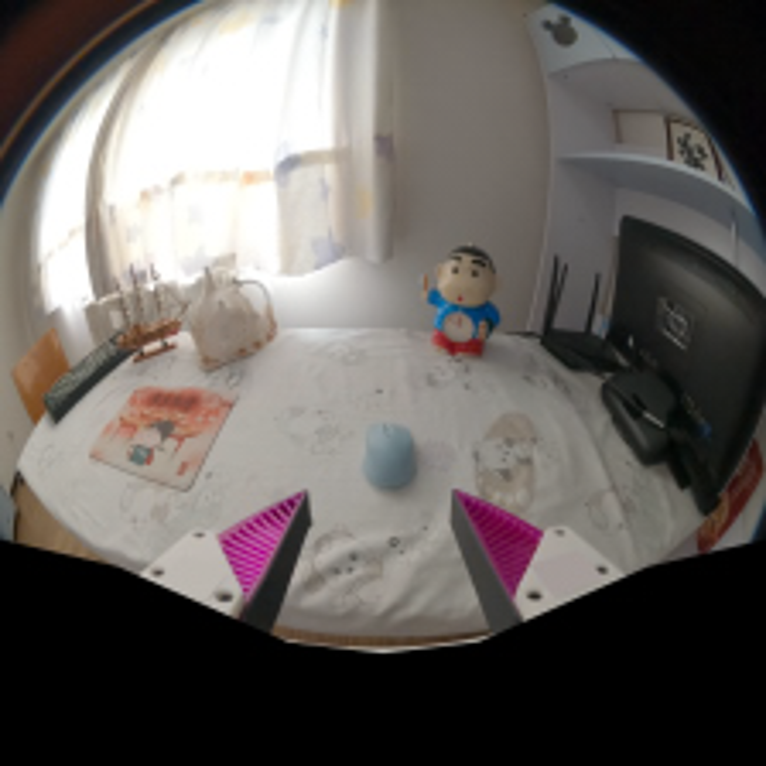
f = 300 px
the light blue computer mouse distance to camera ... 336mm
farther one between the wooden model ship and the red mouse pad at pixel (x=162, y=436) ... the wooden model ship
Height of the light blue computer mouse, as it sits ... 39mm
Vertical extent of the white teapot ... 140mm
